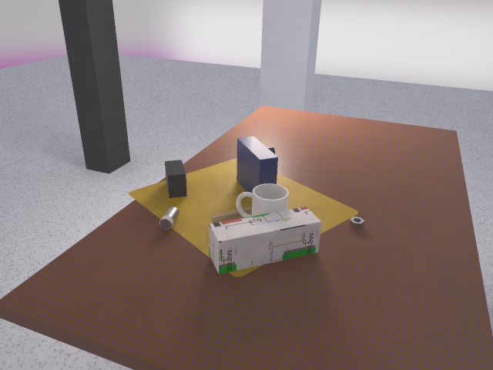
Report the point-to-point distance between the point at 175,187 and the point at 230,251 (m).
0.307 m

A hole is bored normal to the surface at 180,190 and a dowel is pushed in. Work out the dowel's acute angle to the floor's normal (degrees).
90°

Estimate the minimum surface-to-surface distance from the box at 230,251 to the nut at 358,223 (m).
0.114 m

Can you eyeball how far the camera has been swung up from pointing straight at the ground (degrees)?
63°

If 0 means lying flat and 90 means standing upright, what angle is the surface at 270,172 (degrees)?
90°

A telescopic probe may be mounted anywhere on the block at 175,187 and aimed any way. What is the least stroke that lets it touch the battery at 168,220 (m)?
0.085 m

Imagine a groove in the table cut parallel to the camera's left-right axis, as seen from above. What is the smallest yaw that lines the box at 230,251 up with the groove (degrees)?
21°

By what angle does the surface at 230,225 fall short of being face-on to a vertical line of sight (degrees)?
0°

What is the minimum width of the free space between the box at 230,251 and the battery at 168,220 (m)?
0.118 m

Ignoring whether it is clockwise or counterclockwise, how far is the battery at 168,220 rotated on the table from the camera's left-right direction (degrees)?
80°

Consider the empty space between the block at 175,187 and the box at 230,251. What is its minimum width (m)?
0.242 m

